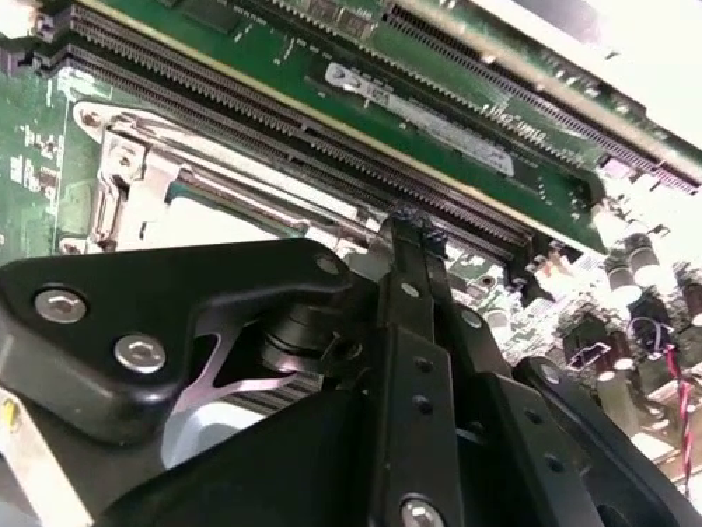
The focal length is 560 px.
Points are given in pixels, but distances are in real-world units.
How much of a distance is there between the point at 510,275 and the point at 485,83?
0.055m

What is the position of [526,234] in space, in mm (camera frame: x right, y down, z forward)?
(50, -8, 157)

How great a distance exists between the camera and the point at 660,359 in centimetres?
18.4

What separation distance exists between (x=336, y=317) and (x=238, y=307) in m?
0.023

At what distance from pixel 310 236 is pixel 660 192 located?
0.098 metres

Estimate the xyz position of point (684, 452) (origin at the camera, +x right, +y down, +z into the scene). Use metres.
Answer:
(0.098, 0.055, 0.157)

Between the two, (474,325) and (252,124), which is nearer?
(474,325)

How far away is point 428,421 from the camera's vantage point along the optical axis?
0.255ft

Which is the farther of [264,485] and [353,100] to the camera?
[353,100]

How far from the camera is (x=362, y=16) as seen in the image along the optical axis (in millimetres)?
128

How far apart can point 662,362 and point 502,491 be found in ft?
0.439

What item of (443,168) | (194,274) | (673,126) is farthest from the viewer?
(443,168)

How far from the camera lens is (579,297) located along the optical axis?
17.8 centimetres

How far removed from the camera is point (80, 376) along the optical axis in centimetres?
6.7

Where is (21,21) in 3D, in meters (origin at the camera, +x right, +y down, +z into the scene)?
(-0.070, -0.052, 0.121)

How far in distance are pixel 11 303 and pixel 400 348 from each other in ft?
0.183

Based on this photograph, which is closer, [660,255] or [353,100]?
[353,100]

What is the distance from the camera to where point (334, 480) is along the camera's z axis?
0.070 meters

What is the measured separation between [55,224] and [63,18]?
0.257ft

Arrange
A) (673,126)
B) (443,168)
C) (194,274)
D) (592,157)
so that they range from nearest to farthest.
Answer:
(673,126) → (194,274) → (443,168) → (592,157)

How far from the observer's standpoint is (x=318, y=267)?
111 millimetres

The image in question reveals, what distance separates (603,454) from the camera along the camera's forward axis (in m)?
0.096

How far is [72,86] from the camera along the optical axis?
0.150 m
